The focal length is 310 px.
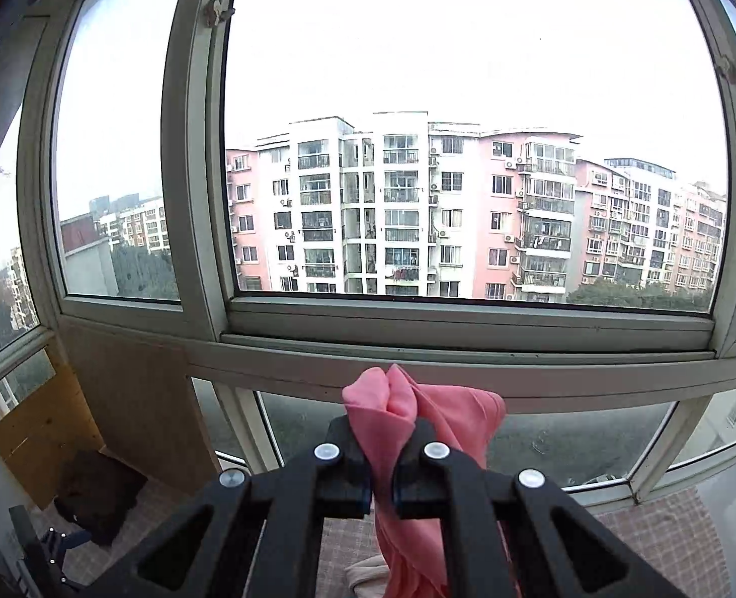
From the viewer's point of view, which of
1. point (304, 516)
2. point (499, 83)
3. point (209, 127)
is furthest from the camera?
point (209, 127)

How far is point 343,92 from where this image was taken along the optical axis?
0.338 meters

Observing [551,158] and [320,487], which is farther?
[551,158]

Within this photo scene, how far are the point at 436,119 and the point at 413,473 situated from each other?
37.6 cm

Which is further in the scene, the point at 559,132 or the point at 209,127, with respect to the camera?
the point at 209,127

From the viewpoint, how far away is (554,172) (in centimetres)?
31.7

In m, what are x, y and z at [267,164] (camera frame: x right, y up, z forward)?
(-0.141, 0.188, 0.392)

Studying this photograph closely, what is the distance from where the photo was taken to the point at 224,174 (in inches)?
15.89

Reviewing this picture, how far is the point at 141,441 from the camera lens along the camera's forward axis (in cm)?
53.9

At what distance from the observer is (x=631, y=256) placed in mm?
320

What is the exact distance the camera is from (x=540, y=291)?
0.374 meters

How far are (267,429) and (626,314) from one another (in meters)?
0.662

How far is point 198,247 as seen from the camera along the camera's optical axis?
389 millimetres

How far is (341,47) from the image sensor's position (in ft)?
1.027

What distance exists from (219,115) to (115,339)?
449 millimetres

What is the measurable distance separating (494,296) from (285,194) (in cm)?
31.4

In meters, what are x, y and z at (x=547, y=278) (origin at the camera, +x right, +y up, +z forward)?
(0.237, 0.029, 0.367)

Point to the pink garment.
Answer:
(442, 409)
